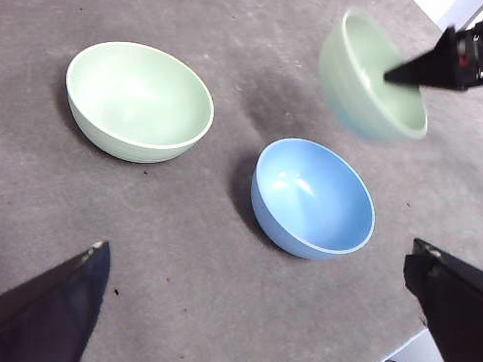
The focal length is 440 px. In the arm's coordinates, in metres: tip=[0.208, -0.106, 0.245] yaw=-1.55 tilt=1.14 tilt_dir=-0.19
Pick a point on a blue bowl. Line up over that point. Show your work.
Blue bowl: pixel (310, 200)
Going straight down, the gripper lands: below the picture
Error right in the picture ~ 0.167 m
Error up in the picture ~ 0.240 m
Picture right, in the arm's axes = (cos(yaw), sin(yaw)) = (cos(-1.55), sin(-1.55)) = (0.021, -1.000)
Picture up, in the arm's axes = (-sin(yaw), cos(yaw)) = (1.000, 0.021)
Move = error right * picture right + error up * picture up = 0.167 * (0.021, -1.000) + 0.240 * (1.000, 0.021) = (0.244, -0.162) m
Target = tip + move = (0.208, -0.106) + (0.244, -0.162) = (0.452, -0.268) m
Length of the move = sqrt(0.244**2 + (-0.162)**2) = 0.293 m
Lined up before the move (within 0.02 m)? 0.293 >= 0.02, so no
